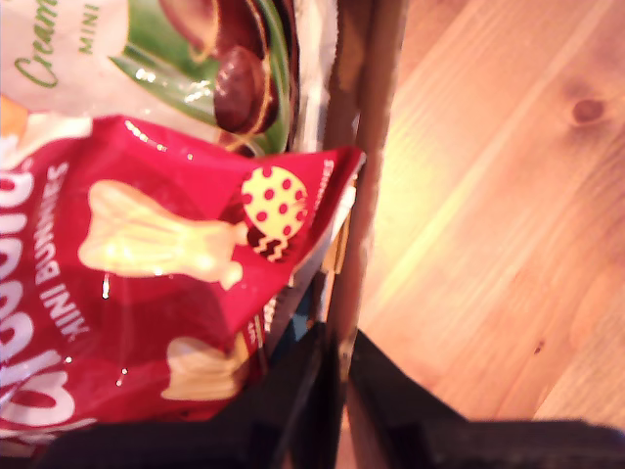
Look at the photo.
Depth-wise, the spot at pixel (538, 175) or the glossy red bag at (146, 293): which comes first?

The glossy red bag at (146, 293).

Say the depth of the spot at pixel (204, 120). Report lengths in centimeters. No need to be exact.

13 cm.

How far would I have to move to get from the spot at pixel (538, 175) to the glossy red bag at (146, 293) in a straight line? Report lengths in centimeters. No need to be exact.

16 cm.

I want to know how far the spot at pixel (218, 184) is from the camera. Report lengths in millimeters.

117 mm.

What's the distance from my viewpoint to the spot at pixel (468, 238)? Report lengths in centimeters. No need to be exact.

18 cm.

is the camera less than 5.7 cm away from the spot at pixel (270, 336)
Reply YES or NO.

NO.

